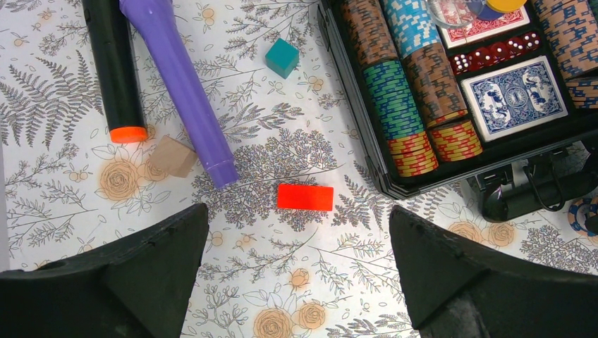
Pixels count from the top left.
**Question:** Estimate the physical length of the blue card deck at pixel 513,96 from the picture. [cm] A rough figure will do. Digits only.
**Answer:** 9

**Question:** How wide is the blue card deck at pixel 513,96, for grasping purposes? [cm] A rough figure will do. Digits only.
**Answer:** 6

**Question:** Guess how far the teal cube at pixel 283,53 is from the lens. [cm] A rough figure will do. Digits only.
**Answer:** 30

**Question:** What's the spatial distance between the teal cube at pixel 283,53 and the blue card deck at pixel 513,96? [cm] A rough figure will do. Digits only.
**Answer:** 23

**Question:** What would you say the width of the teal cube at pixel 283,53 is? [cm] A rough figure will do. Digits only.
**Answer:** 3

